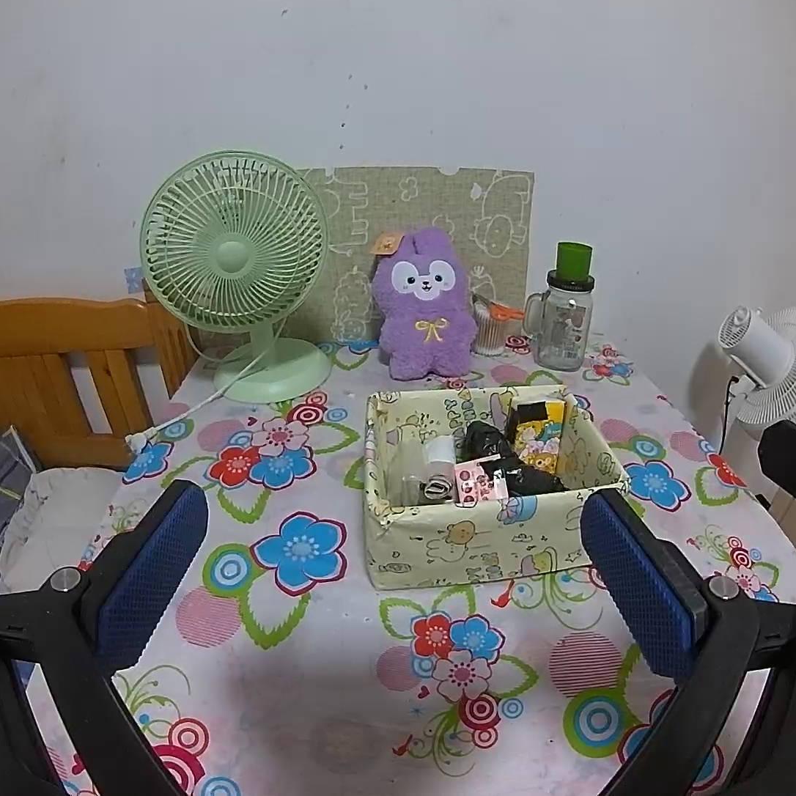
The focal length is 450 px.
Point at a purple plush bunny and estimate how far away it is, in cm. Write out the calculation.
Pixel: (421, 284)
Edges: (382, 311), (468, 298)
Size in the image = √((468 − 382)² + (311 − 298)²) = 87 px
Real size ≈ 12.5 cm
Distance from the camera = focal length × real size / size in the image = 450 × 12.5 / 87 = 64.7 cm
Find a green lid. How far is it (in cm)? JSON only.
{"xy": [571, 254], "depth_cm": 58.7}
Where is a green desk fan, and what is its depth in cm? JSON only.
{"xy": [233, 231], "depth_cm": 44.3}
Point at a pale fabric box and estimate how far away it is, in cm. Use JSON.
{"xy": [432, 546], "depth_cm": 29.1}
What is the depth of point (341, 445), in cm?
50.3
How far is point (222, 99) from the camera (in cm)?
56.7
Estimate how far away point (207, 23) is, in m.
0.506
